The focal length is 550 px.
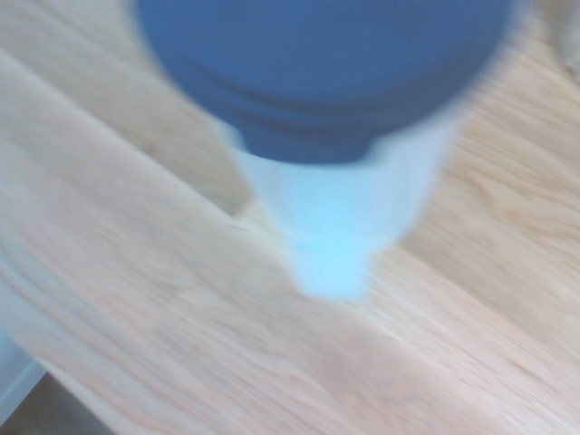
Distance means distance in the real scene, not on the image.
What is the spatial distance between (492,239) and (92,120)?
0.287 metres

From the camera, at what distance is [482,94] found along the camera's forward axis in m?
0.377

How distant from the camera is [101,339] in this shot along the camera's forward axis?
1.169ft

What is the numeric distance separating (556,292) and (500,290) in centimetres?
3.3

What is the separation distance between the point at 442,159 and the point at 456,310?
9.9 cm

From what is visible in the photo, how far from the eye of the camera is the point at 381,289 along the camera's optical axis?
1.141 ft

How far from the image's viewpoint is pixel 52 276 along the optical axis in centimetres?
37.1

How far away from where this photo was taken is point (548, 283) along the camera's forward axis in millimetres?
339

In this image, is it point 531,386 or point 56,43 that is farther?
point 56,43

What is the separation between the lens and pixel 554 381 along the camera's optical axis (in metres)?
0.324

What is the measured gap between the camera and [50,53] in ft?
1.370

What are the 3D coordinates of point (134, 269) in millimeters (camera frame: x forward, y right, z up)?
(367, -104, -38)

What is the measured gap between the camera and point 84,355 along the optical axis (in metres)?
0.354

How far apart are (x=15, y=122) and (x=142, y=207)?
0.120 meters

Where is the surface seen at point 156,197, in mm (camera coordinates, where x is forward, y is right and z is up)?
(379, -93, 11)

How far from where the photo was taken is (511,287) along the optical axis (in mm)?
340

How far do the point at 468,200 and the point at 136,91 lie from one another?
245 millimetres

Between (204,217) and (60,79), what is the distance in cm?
15.7

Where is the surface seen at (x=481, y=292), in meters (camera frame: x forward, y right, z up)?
(0.341, 0.117, -0.049)
